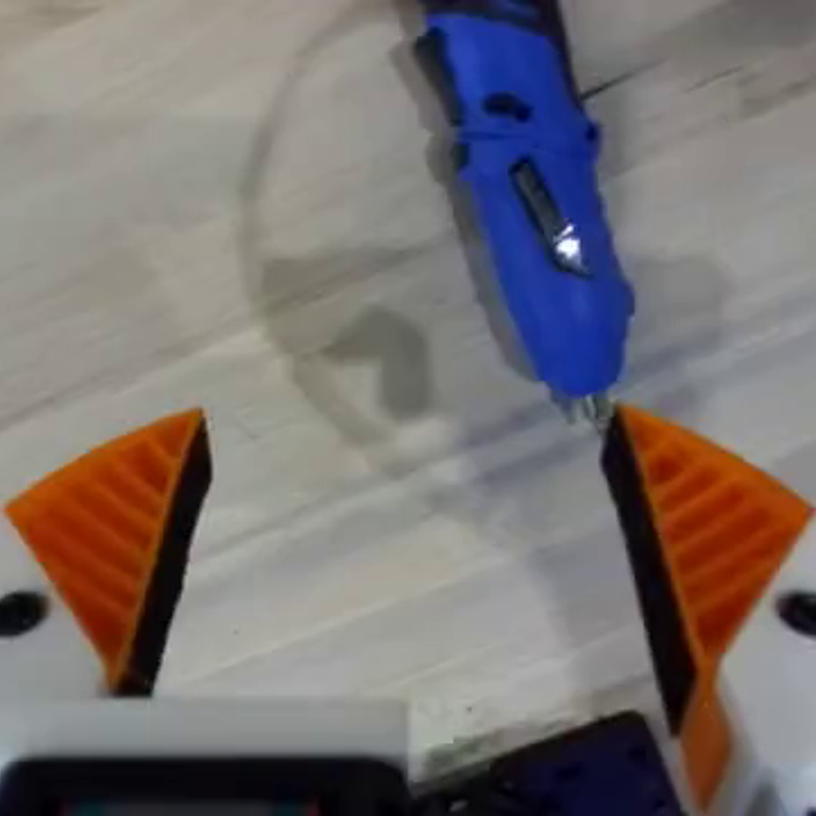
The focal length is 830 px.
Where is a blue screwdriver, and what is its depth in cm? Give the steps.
Pixel: (495, 55)
Edges: (478, 221), (597, 183)
Span in the image = √((597 - 478)² + (221 - 183)²) = 125 px
Actual span ≈ 4.6 cm
Distance = focal length · actual span / span in the image = 830 · 4.6 / 125 = 30.5 cm
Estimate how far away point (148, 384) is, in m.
0.364
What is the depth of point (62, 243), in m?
0.348
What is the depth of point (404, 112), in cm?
33.8
